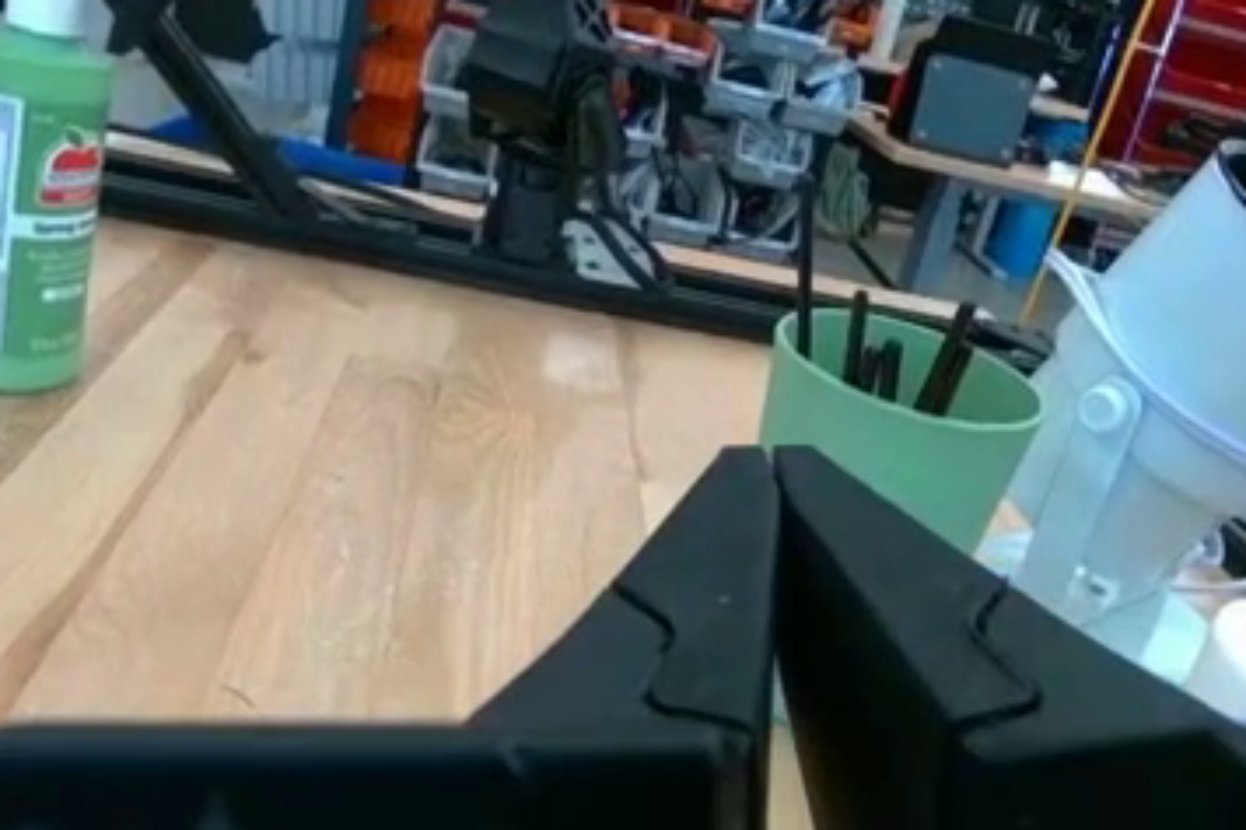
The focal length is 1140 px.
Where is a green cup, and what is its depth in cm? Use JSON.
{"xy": [939, 464], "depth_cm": 32.5}
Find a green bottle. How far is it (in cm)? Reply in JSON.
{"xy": [36, 75], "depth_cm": 39.6}
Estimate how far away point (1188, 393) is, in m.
0.395
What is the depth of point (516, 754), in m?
0.035
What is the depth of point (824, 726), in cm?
8.3
